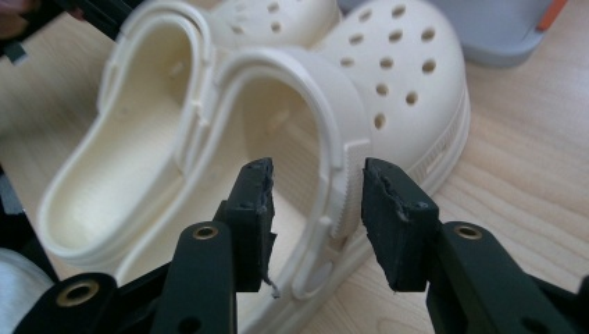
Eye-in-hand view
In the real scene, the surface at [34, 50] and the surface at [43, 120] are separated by 5.5 in, point to point.
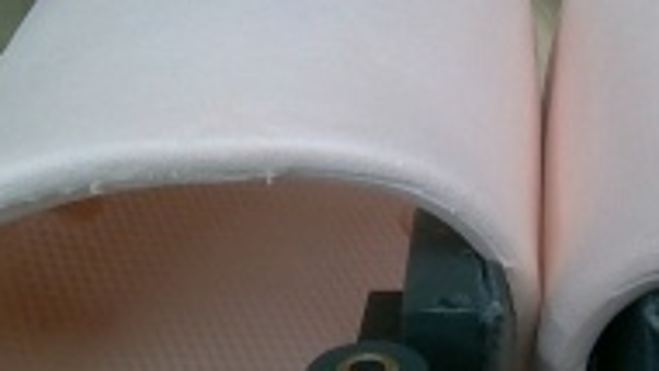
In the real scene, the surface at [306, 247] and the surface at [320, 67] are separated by 3.5 in, point to point.
